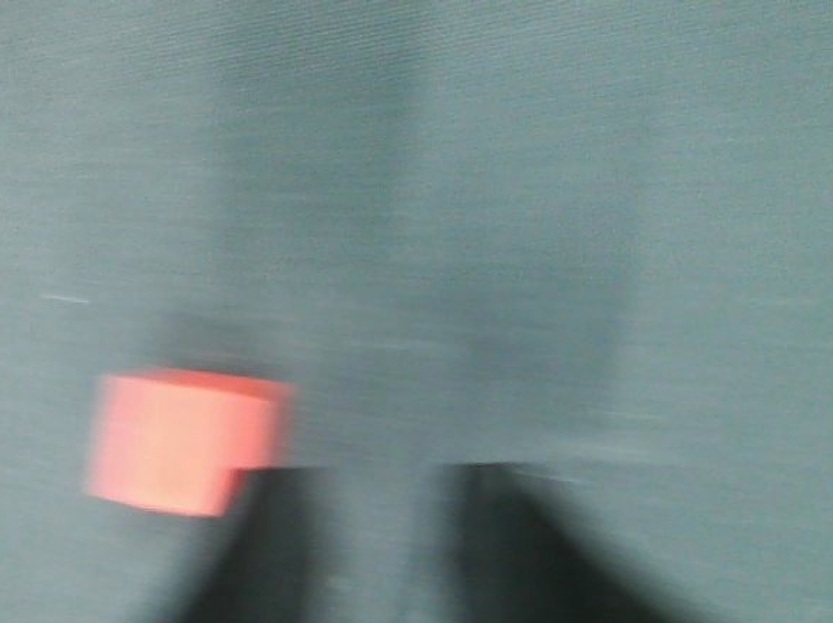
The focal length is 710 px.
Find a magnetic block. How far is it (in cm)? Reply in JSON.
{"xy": [178, 433], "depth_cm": 19.0}
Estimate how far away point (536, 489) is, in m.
0.215
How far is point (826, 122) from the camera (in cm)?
20.7
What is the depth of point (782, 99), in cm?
20.8
